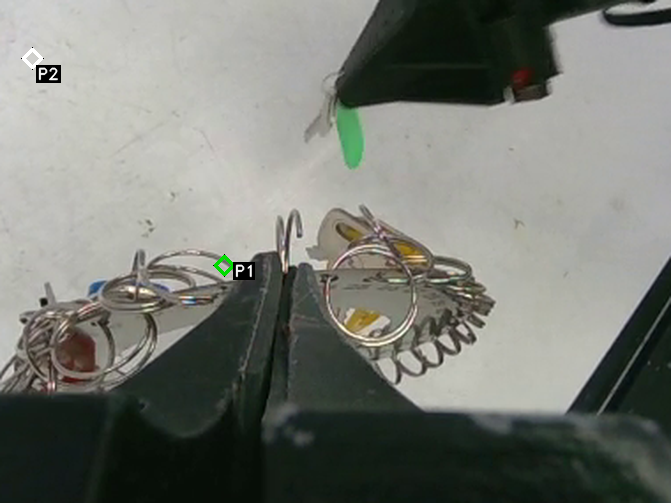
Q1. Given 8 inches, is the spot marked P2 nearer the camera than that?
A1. no

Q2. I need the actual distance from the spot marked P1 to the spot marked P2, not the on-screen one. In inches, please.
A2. 6.9 inches

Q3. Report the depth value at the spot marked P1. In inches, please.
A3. 16.4 inches

